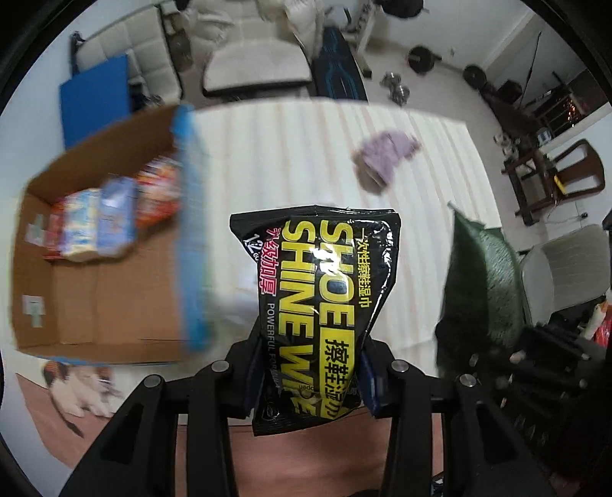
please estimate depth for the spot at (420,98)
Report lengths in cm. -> 129.5
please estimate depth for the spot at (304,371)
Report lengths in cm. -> 9.3
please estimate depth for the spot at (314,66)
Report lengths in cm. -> 103.3
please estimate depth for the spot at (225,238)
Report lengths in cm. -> 28.3
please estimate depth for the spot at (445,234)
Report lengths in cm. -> 32.6
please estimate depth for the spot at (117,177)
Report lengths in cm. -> 24.7
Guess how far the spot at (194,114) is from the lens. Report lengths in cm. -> 30.3
